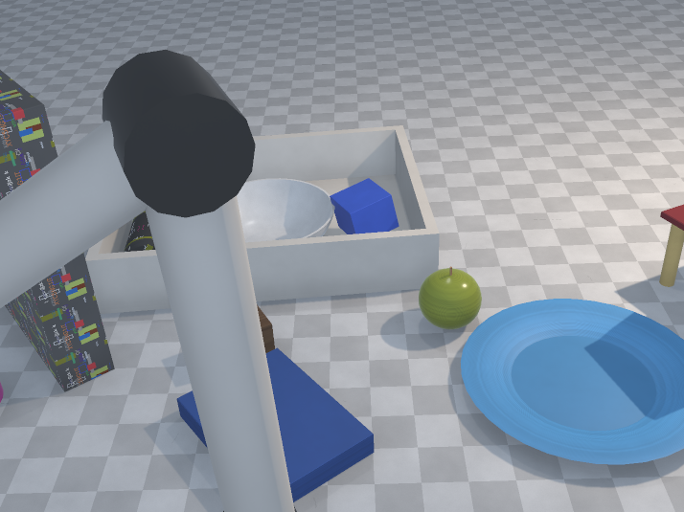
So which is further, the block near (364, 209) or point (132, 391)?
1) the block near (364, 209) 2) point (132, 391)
1)

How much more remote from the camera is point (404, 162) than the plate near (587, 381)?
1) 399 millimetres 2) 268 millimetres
2)

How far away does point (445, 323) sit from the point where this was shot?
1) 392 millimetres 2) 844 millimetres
2)

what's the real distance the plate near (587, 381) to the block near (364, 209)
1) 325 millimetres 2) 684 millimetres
1)

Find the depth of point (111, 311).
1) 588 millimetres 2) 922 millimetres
2)

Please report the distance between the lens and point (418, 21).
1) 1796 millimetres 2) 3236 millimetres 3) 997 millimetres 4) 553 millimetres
1)

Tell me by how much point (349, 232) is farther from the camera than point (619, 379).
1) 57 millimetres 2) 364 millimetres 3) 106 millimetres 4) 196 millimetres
4)

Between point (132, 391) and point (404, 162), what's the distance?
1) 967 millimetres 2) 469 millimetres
2)

